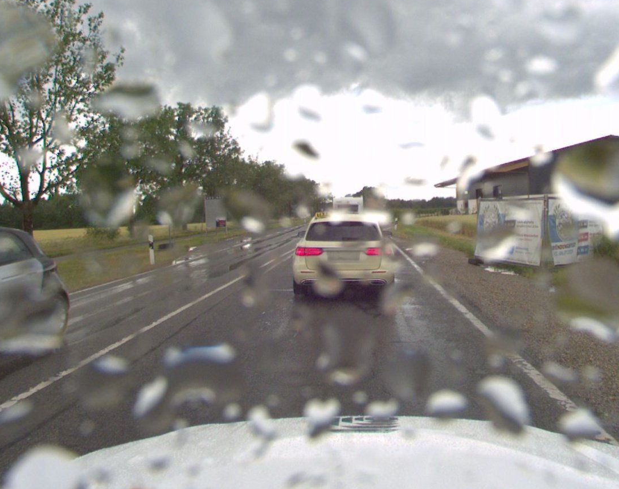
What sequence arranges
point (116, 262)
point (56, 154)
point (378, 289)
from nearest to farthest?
1. point (378, 289)
2. point (116, 262)
3. point (56, 154)

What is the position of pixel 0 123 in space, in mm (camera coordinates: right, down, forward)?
(-14014, -5491, 25904)

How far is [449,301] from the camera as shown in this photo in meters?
8.80

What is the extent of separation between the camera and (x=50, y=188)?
30351 millimetres

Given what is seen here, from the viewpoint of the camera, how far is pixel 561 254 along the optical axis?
13.8m

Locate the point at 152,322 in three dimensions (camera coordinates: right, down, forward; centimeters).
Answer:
(-219, 107, 806)

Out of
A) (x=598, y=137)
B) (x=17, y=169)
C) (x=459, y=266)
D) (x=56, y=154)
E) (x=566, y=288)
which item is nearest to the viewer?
(x=566, y=288)

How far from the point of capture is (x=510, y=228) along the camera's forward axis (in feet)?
48.7

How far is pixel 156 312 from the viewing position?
8.91 meters

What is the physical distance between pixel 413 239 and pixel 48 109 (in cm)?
1891

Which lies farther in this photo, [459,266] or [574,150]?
[574,150]

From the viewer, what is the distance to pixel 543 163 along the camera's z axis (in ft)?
239

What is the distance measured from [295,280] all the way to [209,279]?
4.37m

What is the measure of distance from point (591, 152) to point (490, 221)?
66.4 metres

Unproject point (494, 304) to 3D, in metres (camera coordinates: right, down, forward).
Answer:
(3.08, 0.97, 9.03)

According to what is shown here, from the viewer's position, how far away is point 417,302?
8990mm

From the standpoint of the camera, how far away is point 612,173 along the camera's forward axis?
237ft

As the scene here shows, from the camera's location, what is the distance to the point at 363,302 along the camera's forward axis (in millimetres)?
9071

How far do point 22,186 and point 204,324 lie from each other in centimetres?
2619

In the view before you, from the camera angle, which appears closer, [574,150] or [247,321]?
[247,321]

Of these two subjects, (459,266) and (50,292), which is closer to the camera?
(50,292)

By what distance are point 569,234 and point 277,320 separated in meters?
9.45

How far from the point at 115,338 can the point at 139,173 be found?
37776 millimetres
